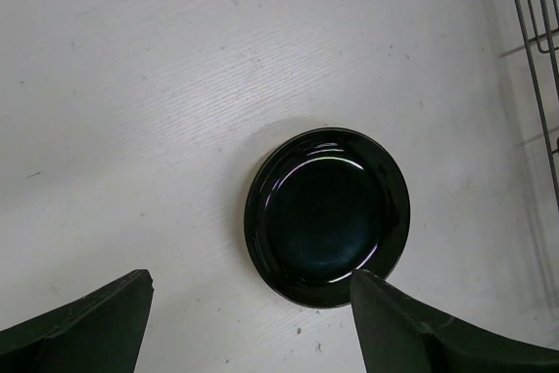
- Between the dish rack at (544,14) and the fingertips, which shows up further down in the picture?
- In the picture, the fingertips appear further down.
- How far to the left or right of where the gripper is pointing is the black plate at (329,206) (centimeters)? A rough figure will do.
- 6 cm to the right, approximately.
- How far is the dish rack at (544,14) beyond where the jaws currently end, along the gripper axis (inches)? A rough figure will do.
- It's 13 in.
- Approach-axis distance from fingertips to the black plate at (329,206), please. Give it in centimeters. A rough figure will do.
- Approximately 14 cm.
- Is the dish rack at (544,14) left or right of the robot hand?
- That's right.
